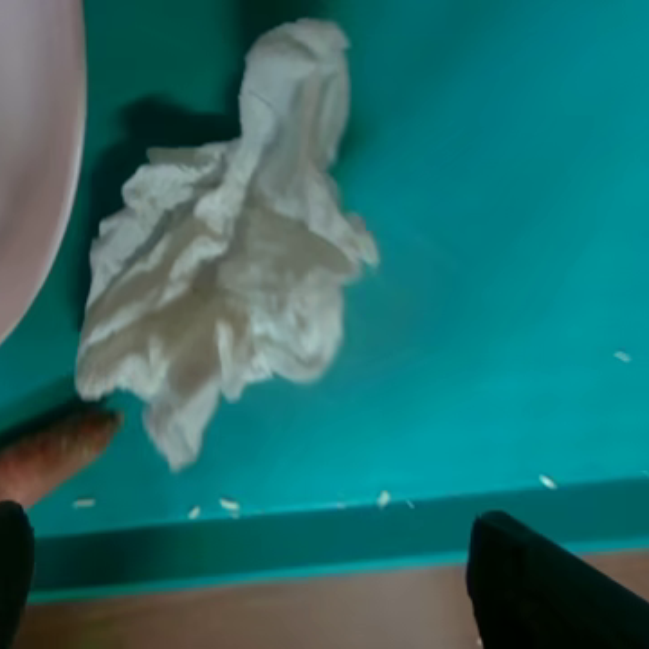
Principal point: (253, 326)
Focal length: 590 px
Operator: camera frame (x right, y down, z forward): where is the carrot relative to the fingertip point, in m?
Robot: (-0.058, 0.004, 0.060)
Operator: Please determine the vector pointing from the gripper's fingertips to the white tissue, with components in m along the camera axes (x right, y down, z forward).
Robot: (-0.004, -0.048, 0.017)
